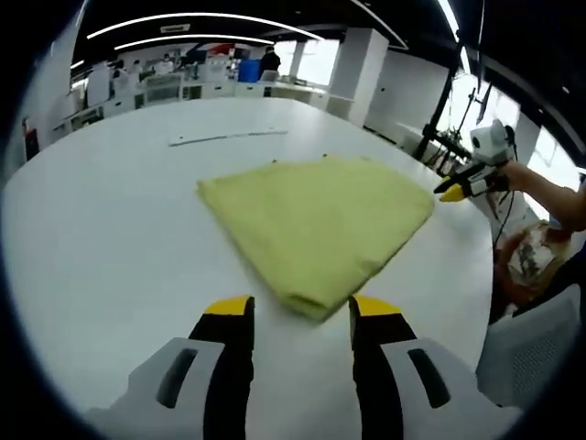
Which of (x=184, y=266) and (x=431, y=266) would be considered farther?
(x=431, y=266)

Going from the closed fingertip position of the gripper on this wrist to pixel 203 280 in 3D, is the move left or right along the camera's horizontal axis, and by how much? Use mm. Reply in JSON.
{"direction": "left", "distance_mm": 77}

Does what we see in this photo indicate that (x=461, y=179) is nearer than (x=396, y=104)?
Yes

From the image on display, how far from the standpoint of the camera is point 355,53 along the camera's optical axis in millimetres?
3117

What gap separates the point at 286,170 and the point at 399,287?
22.2cm

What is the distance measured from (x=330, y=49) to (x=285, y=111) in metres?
5.332

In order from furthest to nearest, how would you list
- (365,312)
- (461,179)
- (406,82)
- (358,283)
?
(406,82)
(461,179)
(358,283)
(365,312)

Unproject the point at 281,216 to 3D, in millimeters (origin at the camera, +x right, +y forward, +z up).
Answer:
(-22, 209, -1)

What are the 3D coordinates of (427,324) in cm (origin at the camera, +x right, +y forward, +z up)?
(12.6, 14.2, -10.9)

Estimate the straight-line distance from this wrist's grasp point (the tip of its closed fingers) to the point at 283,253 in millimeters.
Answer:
50

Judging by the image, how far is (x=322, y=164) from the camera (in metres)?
0.343

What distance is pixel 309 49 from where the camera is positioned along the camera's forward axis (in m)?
4.263

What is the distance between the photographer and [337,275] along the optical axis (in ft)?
0.551

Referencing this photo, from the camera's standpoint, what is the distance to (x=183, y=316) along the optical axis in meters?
0.109

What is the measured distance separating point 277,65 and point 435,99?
3788mm

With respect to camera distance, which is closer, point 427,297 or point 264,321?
point 264,321

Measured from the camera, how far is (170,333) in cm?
9.6

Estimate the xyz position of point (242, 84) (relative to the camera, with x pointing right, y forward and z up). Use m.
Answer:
(-0.714, 1.873, 1.570)

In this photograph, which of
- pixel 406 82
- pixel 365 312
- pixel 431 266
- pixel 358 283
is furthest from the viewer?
pixel 406 82

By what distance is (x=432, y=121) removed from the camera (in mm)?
663

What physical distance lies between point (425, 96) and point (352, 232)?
203.10 inches

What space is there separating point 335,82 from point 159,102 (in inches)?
153.84

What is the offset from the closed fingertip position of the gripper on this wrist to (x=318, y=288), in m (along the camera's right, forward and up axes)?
(0.016, 0.029, -0.010)

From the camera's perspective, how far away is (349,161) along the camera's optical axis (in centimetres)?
38.9

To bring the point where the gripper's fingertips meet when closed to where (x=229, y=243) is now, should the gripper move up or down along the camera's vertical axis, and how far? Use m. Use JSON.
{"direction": "up", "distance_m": 0.024}

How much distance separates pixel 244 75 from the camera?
200.7 cm

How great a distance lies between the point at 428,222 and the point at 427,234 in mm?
41
